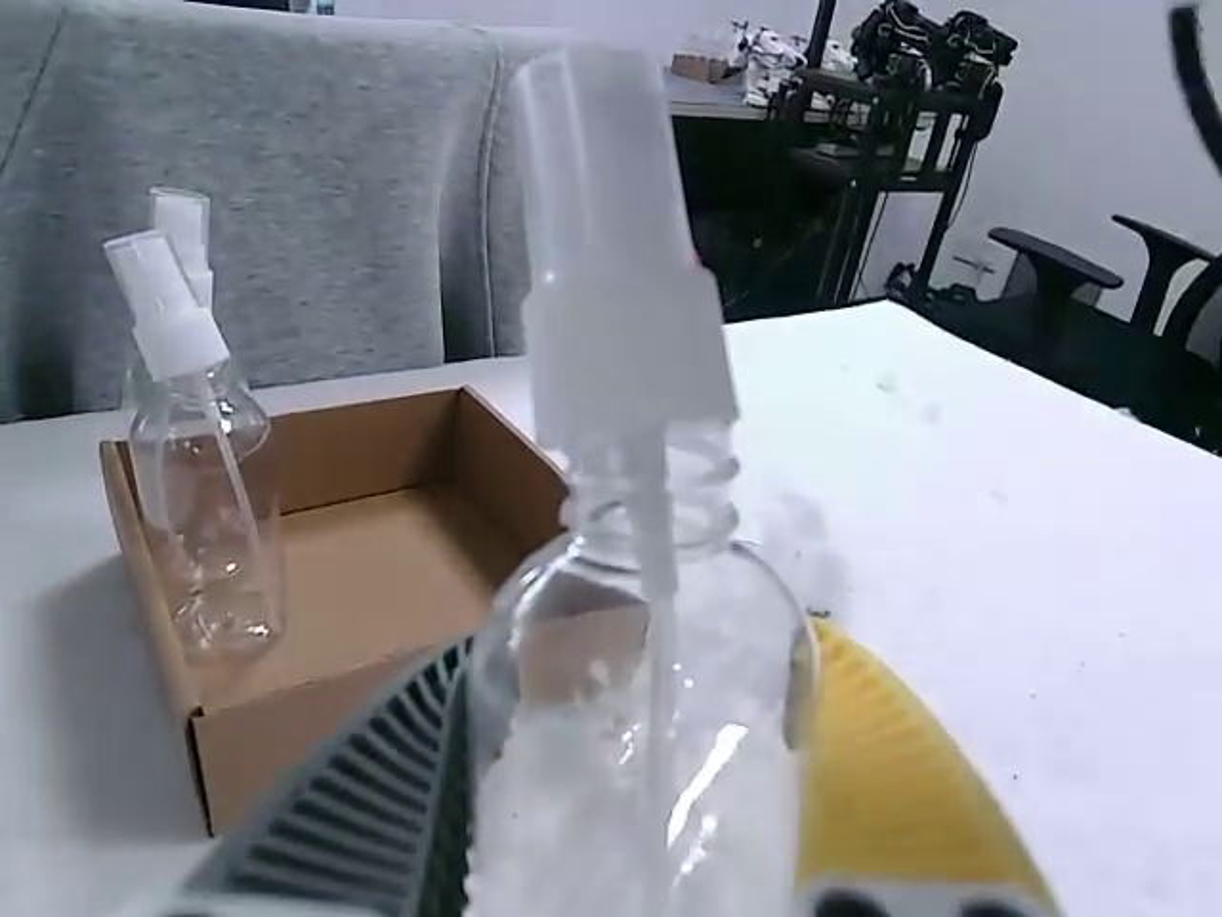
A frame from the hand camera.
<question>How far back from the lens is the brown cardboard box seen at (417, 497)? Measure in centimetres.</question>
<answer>roughly 41.6 cm</answer>
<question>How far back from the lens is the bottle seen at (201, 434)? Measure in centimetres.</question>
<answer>roughly 26.9 cm</answer>
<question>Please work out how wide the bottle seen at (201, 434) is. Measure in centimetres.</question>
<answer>roughly 4.3 cm</answer>
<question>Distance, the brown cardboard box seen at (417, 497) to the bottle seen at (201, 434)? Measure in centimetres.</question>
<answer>roughly 15.3 cm</answer>
